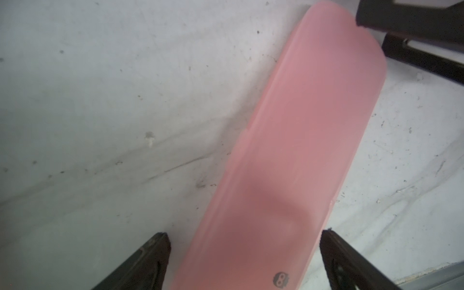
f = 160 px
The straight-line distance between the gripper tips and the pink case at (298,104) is 8.7 cm.
